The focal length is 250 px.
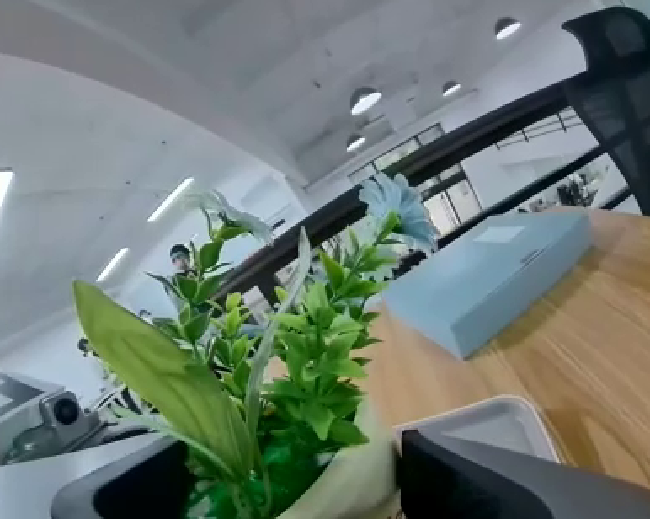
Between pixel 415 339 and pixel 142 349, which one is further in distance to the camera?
pixel 415 339

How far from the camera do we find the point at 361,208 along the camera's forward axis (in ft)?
2.149

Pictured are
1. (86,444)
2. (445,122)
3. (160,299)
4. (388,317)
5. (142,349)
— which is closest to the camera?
(142,349)

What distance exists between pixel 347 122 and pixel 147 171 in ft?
15.088

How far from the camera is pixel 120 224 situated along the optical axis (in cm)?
457.0

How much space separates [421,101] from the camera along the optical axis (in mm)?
5967

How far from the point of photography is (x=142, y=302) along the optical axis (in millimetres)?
4992

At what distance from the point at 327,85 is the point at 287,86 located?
0.983 meters

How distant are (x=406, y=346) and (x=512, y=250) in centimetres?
22.1

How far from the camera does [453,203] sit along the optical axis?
7220 mm

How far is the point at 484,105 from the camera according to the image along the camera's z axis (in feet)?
19.973

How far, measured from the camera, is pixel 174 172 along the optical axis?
4634 millimetres

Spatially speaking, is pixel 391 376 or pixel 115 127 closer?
pixel 391 376

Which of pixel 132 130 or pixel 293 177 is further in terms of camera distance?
pixel 293 177

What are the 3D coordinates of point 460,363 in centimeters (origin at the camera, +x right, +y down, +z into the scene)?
(17.4, 12.4, 28.8)

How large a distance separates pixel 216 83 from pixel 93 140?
5.959 ft

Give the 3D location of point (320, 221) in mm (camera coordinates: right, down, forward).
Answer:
(-10, -98, 668)

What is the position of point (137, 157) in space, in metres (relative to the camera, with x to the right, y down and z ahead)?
(-2.993, -1.809, 3.530)

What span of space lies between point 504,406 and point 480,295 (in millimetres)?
149

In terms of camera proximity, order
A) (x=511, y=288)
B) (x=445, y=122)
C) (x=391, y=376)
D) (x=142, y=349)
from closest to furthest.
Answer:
(x=142, y=349), (x=511, y=288), (x=391, y=376), (x=445, y=122)

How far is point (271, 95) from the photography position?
422.0 centimetres

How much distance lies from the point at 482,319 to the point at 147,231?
20.893ft

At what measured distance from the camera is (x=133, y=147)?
3277 mm
